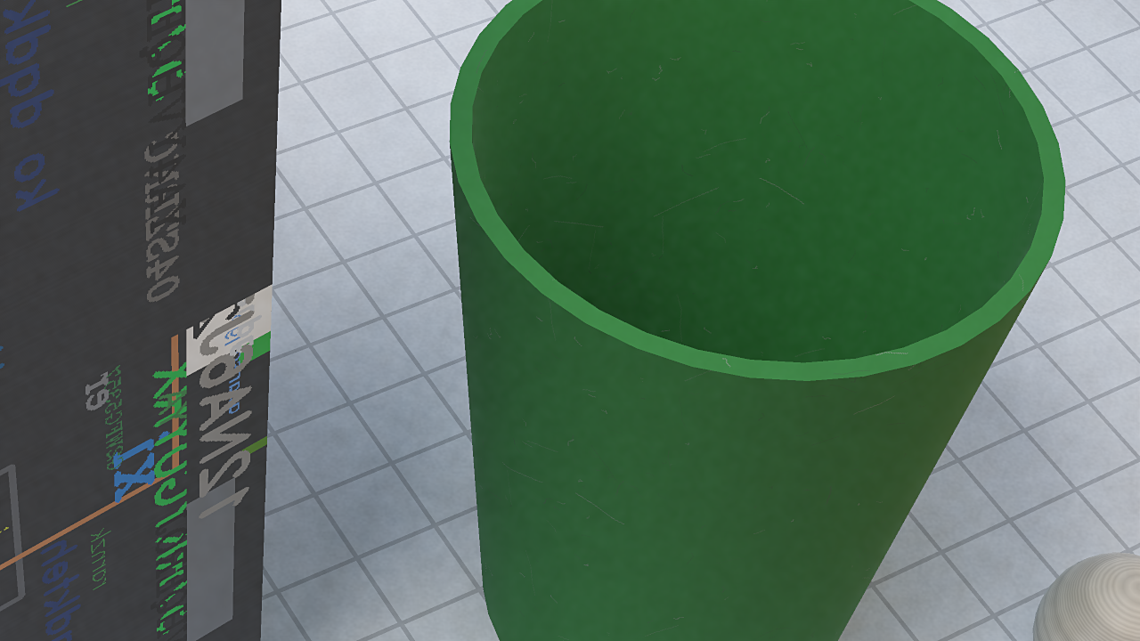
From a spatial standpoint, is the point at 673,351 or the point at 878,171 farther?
the point at 878,171

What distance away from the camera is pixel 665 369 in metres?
0.345

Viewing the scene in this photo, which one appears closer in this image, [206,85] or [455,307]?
[206,85]

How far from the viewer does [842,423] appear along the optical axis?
35.3cm

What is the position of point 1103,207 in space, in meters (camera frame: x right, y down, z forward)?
(0.100, -0.021, 0.515)

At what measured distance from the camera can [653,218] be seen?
0.427 meters

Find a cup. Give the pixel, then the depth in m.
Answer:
(736, 247), 0.432 m

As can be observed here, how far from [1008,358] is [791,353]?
0.207ft

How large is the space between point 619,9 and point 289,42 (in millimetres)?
138

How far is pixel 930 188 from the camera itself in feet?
1.325

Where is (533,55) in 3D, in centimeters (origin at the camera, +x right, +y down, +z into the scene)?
(-0.5, -3.8, 39.0)

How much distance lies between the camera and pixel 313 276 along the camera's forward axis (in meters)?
0.483

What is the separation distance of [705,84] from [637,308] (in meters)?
0.045

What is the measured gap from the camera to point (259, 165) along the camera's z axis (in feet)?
1.087

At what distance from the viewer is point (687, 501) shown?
0.369 m

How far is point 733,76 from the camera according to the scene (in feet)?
1.347

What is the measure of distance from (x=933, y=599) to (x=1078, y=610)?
3.3 cm

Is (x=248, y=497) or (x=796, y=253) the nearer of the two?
(x=248, y=497)
